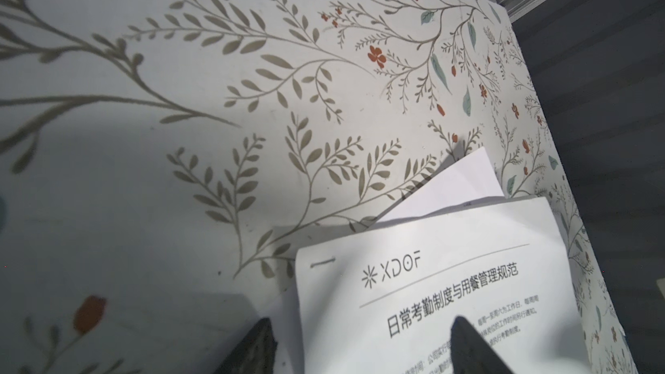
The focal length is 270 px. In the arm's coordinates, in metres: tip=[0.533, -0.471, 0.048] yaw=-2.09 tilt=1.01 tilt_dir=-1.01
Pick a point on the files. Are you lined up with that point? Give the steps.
Files: pixel (434, 303)
Where the gripper would land if it went straight down: (323, 329)
Gap right in the image ≈ 0.070 m
Gap up in the image ≈ 0.008 m
Image right, in the arm's axes = (cos(yaw), sin(yaw)) = (cos(-2.09), sin(-2.09)) = (-0.496, -0.868)
Image up, in the arm's axes = (-sin(yaw), cos(yaw)) = (0.868, -0.496)
Move = gap right × image right + gap up × image up = 0.070 × (-0.496, -0.868) + 0.008 × (0.868, -0.496) = (-0.028, -0.065) m
Target = tip + move = (0.533, -0.471) + (-0.028, -0.065) = (0.505, -0.536) m
Length of the move = √((-0.028)² + (-0.065)²) = 0.071 m
Lined up (within 0.02 m)? 0.071 ≥ 0.02, so no
